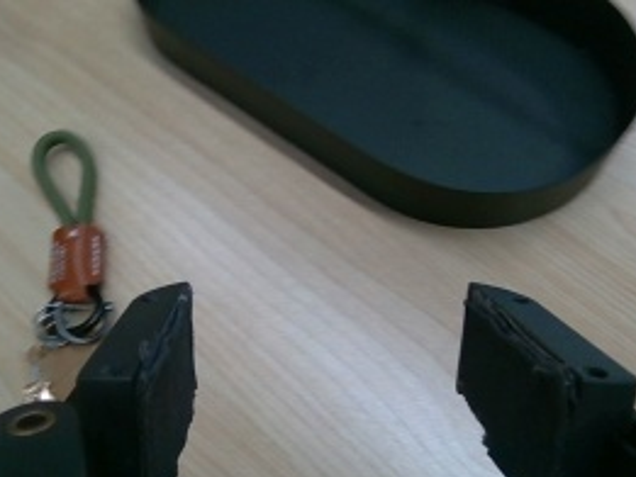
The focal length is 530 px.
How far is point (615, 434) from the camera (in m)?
0.069
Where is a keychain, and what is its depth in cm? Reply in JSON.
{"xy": [71, 320], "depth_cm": 23.5}
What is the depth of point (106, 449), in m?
0.070
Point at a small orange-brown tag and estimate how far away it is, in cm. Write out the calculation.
Position in the image: (79, 242)
Opposite edges: (52, 261), (103, 266)
Size in pixels = √((103 - 52)² + (266 - 261)²) = 51 px
Actual size ≈ 2.4 cm
Depth = focal length × actual size / size in pixels = 530 × 2.4 / 51 = 24.9 cm
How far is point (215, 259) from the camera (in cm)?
25.1
